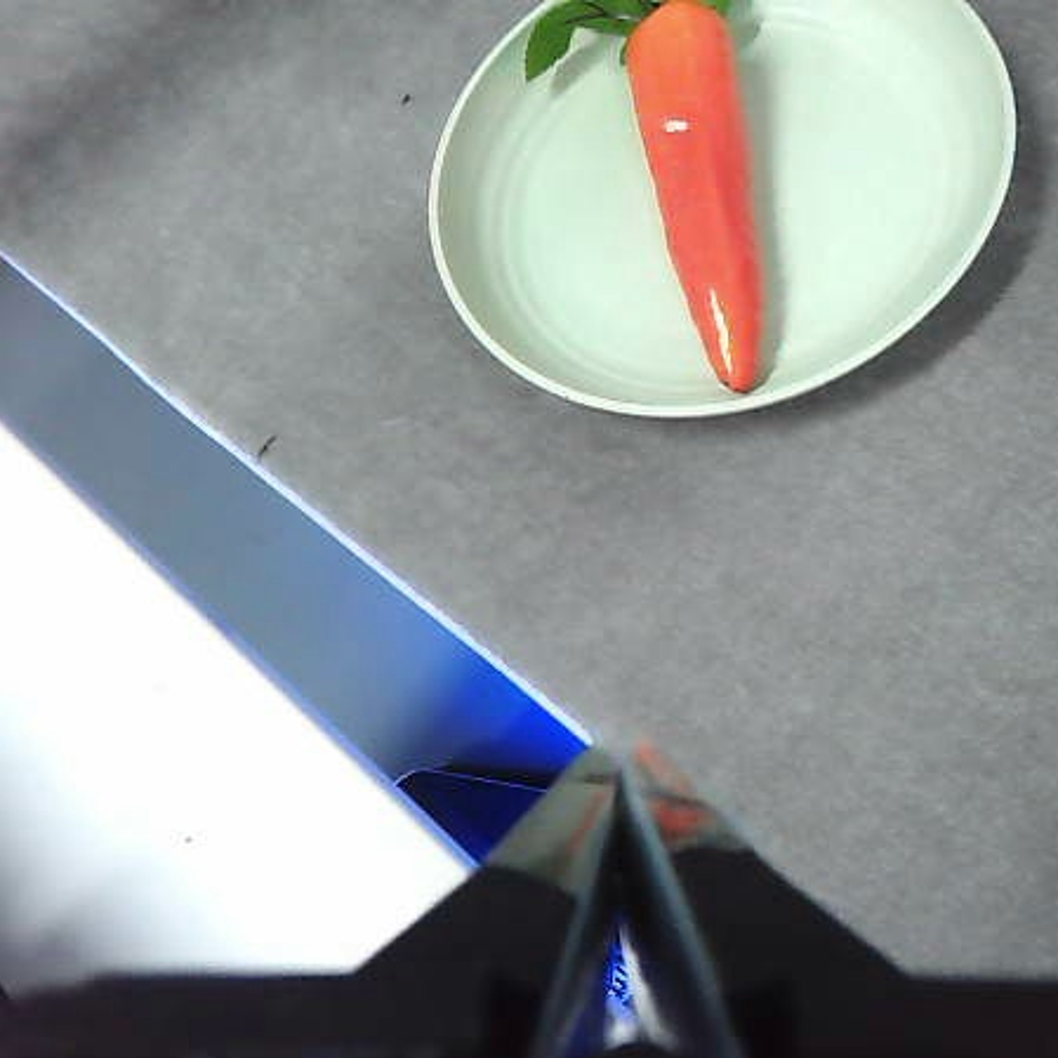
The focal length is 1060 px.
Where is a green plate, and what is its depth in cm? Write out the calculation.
Position in the image: (865, 213)
Edges: (430, 222), (1004, 196)
Size in the image = √((1004 − 430)² + (222 − 196)²) = 575 px
Physical size ≈ 19.3 cm
Distance = focal length × physical size ÷ size in the image = 1060 × 19.3 ÷ 575 = 35.6 cm
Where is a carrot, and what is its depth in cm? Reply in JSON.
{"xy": [703, 189], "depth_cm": 34.8}
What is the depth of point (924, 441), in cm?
33.5
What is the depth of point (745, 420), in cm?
35.2
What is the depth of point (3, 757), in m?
0.386
